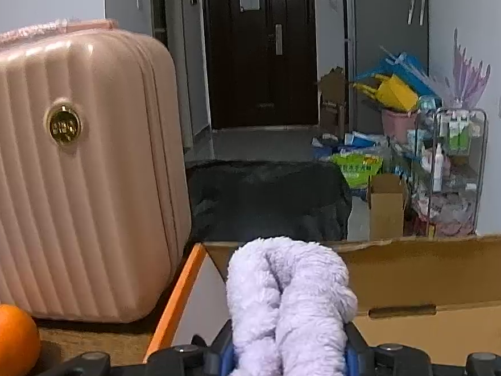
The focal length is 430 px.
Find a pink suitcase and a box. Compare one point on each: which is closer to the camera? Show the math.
Pink suitcase: pixel (31, 167), depth ≈ 26.2 cm
Box: pixel (388, 195), depth ≈ 194.4 cm
Compare the depths: 26.2 < 194.4
Closer to the camera: pink suitcase
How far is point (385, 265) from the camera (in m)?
0.326
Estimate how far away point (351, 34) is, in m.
2.555
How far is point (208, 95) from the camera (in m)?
4.451
